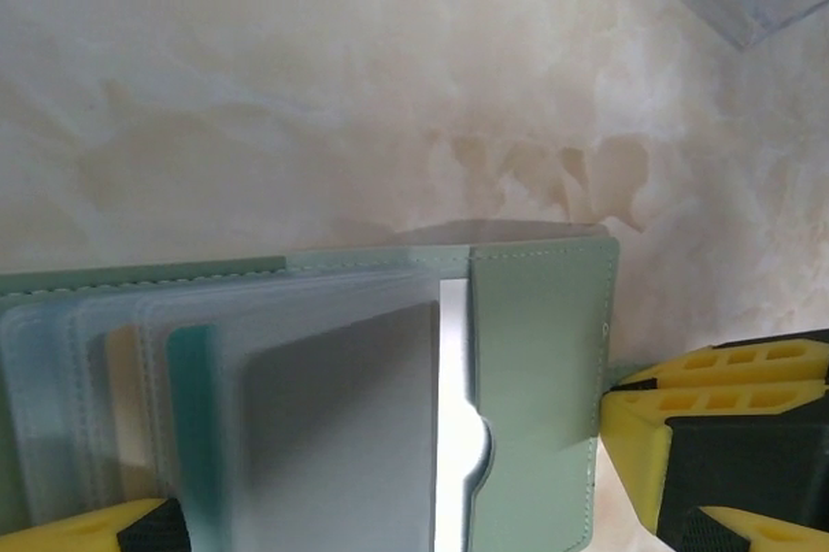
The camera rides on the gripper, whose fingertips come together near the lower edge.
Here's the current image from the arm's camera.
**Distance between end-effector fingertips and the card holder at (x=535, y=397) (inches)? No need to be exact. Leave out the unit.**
3

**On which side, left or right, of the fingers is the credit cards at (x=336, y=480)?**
left

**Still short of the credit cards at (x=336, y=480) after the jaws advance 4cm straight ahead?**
no

